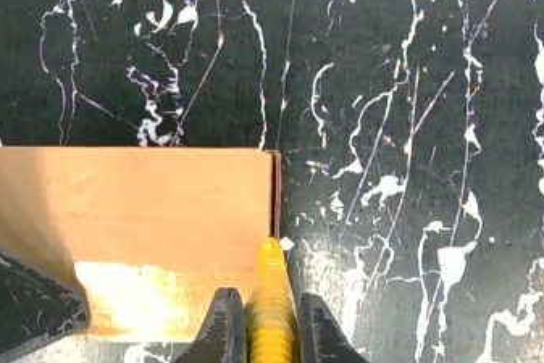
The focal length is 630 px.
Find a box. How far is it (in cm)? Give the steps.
Location: (147, 228)
Edges: (101, 147), (101, 336)
Apparent size = 336 − 147 = 189 px
Actual size ≈ 5.9 cm
Depth = focal length × actual size ÷ apparent size = 630 × 5.9 ÷ 189 = 19.7 cm
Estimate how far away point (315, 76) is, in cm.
30.1
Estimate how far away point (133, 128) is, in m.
0.30
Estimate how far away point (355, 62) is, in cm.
30.1
